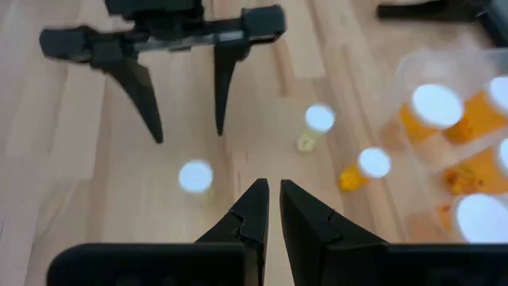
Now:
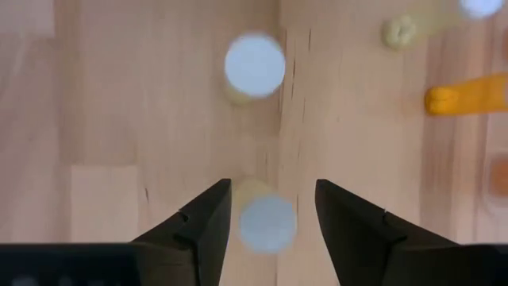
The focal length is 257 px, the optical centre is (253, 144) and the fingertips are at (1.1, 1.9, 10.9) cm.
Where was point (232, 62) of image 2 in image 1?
[183, 177]
